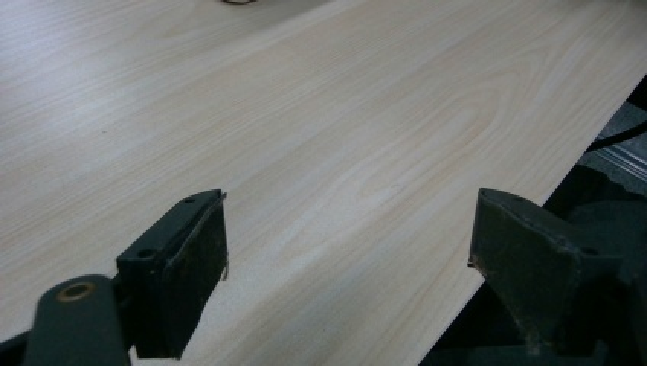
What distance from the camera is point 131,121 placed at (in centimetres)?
18.1

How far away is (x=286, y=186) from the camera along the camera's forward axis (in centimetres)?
16.4

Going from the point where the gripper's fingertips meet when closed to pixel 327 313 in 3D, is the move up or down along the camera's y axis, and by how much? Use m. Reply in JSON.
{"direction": "down", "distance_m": 0.045}

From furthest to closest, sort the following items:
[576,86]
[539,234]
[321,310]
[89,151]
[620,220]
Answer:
[620,220] → [576,86] → [89,151] → [321,310] → [539,234]

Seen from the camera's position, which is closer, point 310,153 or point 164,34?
point 310,153

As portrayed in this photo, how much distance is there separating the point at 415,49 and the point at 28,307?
25.3 cm

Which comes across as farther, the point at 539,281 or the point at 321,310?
the point at 321,310

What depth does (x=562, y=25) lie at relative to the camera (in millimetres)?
270

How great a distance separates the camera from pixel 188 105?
190mm

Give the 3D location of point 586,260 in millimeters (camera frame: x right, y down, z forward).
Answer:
(49, 14, 61)

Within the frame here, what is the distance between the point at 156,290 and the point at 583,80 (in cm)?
28.6

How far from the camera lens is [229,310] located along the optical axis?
0.427 feet

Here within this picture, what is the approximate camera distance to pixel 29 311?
0.401ft

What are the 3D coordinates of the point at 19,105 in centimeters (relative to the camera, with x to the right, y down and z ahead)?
(-16.9, -4.3, 18.3)

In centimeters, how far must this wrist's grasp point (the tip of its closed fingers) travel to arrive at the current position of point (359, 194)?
5.1

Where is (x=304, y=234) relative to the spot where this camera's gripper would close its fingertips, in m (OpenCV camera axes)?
(-0.018, 0.016, 0.037)

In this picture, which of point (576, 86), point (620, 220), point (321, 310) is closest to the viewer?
point (321, 310)

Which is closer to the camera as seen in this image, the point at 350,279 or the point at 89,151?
the point at 350,279

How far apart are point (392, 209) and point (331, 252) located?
0.123ft

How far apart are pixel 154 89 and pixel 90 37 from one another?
73 mm

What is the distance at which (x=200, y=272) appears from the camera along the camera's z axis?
8.1 centimetres

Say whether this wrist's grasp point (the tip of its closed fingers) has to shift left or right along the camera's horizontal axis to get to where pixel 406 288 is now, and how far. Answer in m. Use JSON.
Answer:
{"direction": "right", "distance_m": 0.025}

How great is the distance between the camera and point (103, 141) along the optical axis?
17.3 centimetres

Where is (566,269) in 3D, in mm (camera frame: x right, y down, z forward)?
(47, 17, 64)

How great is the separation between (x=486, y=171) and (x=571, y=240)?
0.119 metres

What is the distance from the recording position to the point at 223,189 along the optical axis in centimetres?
16.1

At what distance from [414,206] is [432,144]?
0.146 feet
